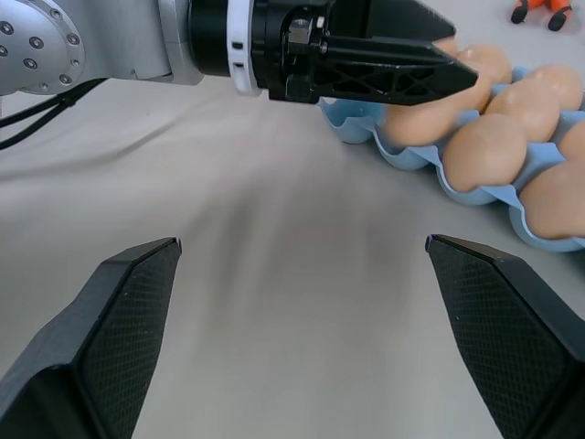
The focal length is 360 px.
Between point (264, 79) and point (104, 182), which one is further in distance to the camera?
point (104, 182)

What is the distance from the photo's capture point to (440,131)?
220 millimetres

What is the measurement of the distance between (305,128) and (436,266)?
0.203 metres

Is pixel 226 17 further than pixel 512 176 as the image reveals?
No

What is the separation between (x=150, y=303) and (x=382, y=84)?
135 millimetres

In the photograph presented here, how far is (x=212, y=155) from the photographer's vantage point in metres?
0.264

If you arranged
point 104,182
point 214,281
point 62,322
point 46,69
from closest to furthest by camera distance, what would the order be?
point 62,322 → point 46,69 → point 214,281 → point 104,182

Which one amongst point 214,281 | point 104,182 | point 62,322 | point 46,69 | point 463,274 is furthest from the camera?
point 104,182

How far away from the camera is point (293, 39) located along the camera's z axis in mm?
148

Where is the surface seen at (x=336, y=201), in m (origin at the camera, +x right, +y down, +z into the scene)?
(0.031, -0.011, 0.229)

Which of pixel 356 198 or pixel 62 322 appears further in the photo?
pixel 356 198

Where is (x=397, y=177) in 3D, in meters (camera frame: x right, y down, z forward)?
(0.074, -0.028, 0.242)

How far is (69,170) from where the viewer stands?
0.846ft

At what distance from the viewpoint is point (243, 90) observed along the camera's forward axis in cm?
17.3

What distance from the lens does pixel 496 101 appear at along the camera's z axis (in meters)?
0.233

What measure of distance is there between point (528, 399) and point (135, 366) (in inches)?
2.87

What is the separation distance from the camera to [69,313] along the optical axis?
62 millimetres

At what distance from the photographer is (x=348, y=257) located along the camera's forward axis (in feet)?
0.656

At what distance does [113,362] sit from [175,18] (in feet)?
0.464

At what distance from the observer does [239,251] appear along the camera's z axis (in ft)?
0.674

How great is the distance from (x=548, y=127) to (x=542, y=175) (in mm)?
44

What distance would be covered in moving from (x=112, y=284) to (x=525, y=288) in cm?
7.8

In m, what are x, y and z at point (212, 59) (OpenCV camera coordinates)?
(-0.034, -0.073, 0.164)
